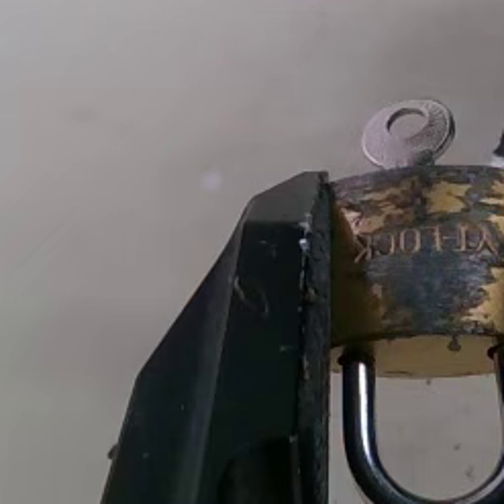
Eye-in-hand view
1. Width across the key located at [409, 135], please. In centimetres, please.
Approximately 1.3cm.
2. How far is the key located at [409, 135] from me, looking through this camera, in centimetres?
The key located at [409, 135] sits about 10.7cm away.
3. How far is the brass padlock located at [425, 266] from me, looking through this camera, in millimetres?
Roughly 90mm.
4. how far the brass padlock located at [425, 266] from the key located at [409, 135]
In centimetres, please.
Straight line: 2.3cm.
